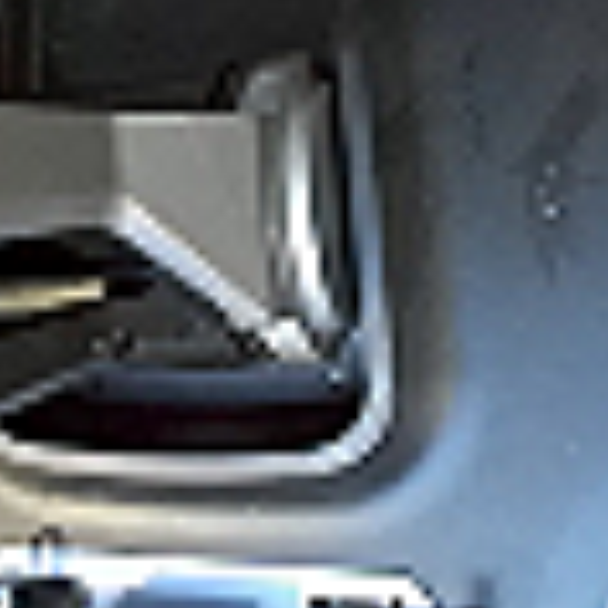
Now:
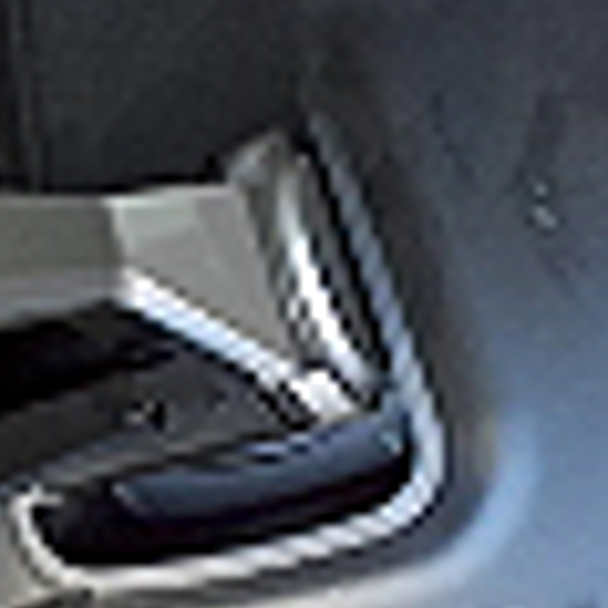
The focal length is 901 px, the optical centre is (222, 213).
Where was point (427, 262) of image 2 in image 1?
[421, 219]
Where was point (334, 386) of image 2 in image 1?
[302, 337]
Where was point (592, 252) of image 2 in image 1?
[588, 248]
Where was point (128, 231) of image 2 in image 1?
[130, 156]
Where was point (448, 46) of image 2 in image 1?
[498, 1]
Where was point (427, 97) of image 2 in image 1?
[463, 50]
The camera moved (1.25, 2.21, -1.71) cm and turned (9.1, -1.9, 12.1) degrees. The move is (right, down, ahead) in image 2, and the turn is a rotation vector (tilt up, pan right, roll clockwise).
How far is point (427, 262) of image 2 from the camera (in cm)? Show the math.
In image 1: (421, 219)
Lens distortion: small
Corrected for the turn = (421, 219) rotated by (-9.1, 1.9, -12.1) degrees = (467, 317)
Shift in y = 317 - 262 = 55 px
Pixels from centre = 317 - 213 = 104 px
Depth = (focal length * move down - pixels from centre * move ahead) / shift = (901 * 2.21 - 104 * (-1.71)) / 55 = (1991.21 - (-177.84)) / 55 = 2169.05 / 55 = 39.4 cm
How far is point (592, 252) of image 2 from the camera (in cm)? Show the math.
In image 1: (588, 248)
Lens distortion: small
Corrected for the turn = (588, 248) rotated by (-9.1, 1.9, -12.1) degrees = (642, 310)
Shift in y = 310 - 252 = 58 px
Pixels from centre = 310 - 213 = 97 px
Depth = (focal length * move down - pixels from centre * move ahead) / shift = (901 * 2.21 - 97 * (-1.71)) / 58 = (1991.21 - (-165.87)) / 58 = 2157.08 / 58 = 37.2 cm
